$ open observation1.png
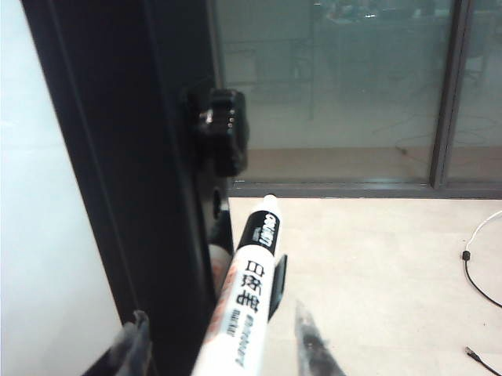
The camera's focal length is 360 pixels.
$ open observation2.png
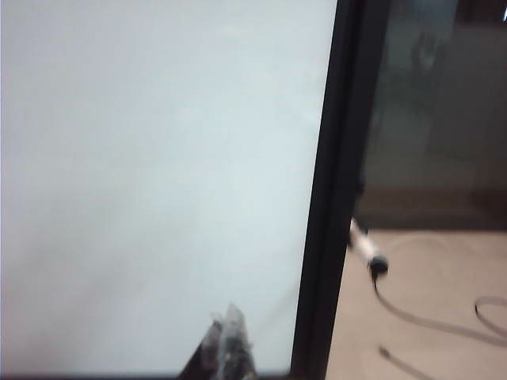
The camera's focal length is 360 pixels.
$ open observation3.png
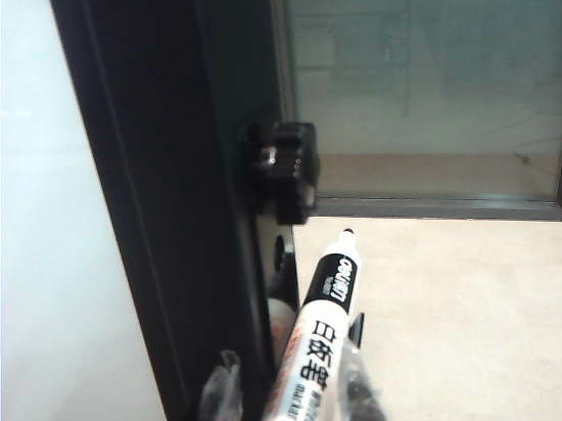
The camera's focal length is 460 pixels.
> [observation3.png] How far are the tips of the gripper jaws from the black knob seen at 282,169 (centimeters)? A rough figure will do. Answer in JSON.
{"result_cm": 4}
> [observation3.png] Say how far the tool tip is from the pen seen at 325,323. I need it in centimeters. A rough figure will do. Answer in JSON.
{"result_cm": 3}
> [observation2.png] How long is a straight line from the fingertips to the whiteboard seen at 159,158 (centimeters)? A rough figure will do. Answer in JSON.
{"result_cm": 23}
